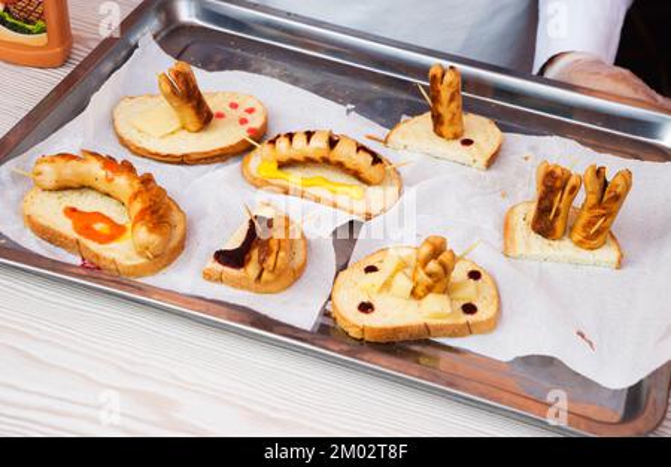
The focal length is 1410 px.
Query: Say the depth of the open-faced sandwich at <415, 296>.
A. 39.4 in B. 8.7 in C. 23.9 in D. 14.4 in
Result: A. 39.4 in
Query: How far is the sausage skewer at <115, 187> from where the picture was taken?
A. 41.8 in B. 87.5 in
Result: A. 41.8 in
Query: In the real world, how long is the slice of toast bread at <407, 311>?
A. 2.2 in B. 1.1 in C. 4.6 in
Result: C. 4.6 in
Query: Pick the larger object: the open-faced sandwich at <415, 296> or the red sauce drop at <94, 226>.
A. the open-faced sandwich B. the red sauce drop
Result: A. the open-faced sandwich
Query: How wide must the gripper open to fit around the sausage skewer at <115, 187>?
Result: 1.1 in
